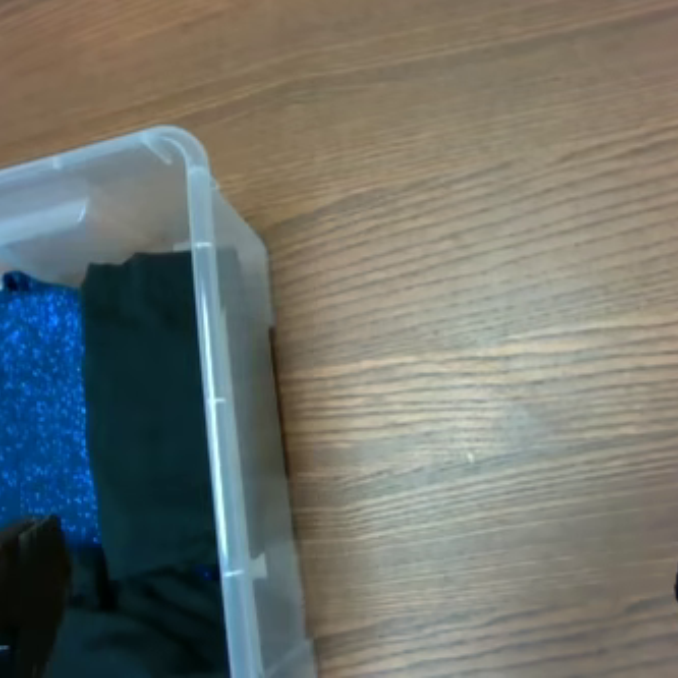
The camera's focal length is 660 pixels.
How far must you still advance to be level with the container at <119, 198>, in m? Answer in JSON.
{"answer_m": 0.321}
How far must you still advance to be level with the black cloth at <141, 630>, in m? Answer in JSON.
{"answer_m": 0.198}
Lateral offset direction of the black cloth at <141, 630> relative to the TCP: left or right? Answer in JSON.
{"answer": "left"}
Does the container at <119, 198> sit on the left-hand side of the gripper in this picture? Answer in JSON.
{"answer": true}
